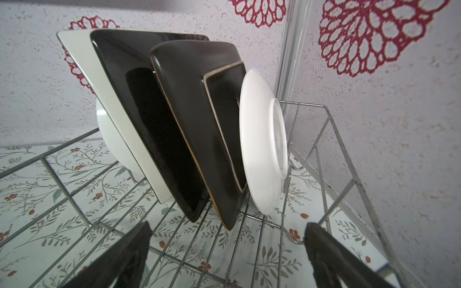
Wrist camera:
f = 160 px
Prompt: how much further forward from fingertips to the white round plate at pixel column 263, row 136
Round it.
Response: About 0.08 metres.

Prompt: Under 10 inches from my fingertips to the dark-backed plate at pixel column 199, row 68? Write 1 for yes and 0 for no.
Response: 1

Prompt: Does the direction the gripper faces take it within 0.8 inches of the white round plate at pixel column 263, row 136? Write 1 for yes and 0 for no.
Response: 0

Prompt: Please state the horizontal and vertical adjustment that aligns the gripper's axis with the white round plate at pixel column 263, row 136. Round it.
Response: 0.03 metres right, 0.02 metres up.

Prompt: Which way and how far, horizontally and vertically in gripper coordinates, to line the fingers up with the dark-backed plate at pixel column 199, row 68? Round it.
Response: 0.02 metres left, 0.08 metres up.

